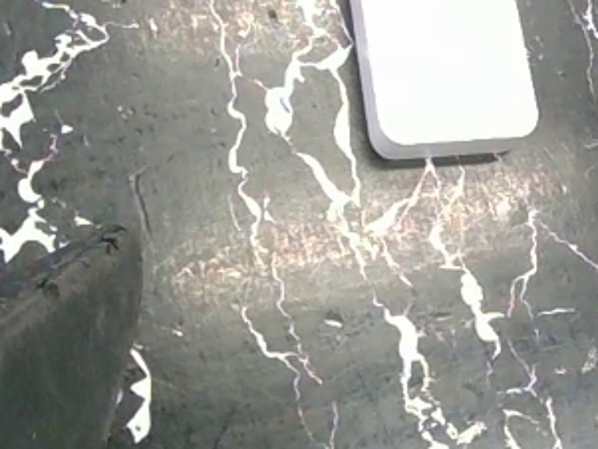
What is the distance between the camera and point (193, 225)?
approximately 0.350 m

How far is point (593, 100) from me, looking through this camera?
approximately 0.384 m

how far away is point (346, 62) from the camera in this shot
approximately 0.374 m

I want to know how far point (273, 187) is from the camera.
approximately 0.358 m

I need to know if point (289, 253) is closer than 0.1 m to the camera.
no

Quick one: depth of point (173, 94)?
approximately 0.362 m

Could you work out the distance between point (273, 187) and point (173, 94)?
approximately 0.057 m

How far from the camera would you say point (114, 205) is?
approximately 0.349 m

